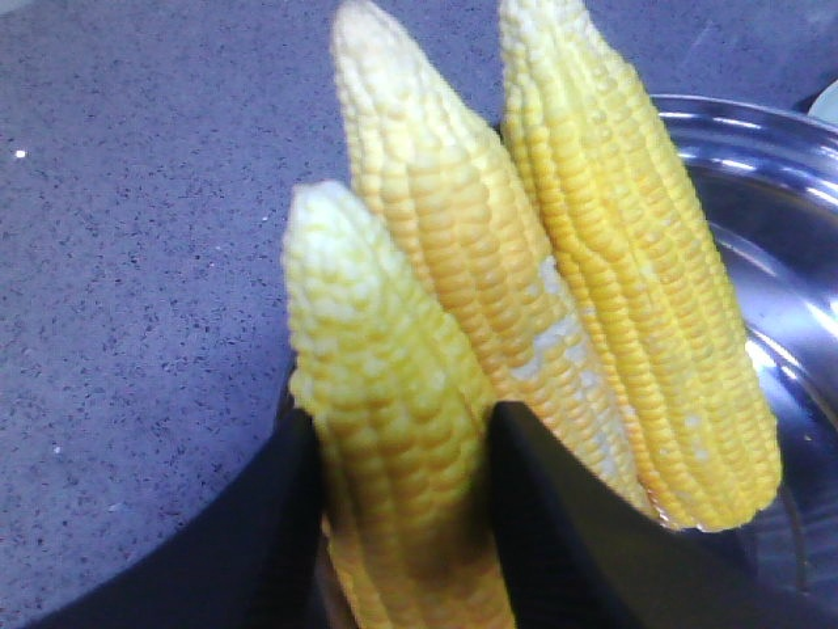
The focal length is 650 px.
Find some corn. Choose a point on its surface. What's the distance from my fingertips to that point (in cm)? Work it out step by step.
Where the fingertips would meet: pixel (406, 449), depth: about 12.0 cm
Corn: pixel (397, 393), depth: about 10.5 cm
Forward = object depth - fingertip depth = 10.5 - 12.0 = -1.5 cm
Right of the fingertips: about -0.1 cm
Down from the fingertips: about -1.3 cm
Distance = sqrt(forward^2 + right^2 + down^2) = sqrt((-1.5)^2 + (-0.1)^2 + (-1.3)^2) = 2.0 cm
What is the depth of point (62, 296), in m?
0.31
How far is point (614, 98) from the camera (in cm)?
16.4
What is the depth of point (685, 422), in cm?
18.9
